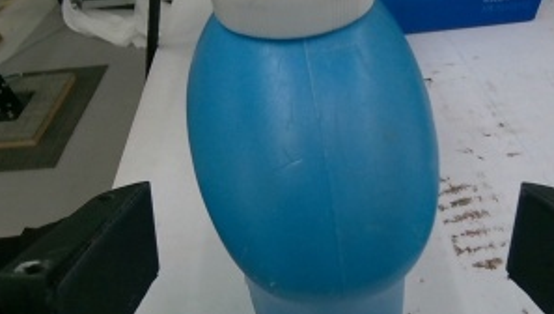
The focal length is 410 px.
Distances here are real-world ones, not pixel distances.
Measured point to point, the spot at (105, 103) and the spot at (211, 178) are 62.8 inches apart.
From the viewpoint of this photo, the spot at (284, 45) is 2.9 inches away.
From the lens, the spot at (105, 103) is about 60.5 inches away.
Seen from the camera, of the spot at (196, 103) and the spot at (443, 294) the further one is the spot at (443, 294).
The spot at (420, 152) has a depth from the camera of 3.0 inches.
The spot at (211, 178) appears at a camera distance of 3.2 inches.
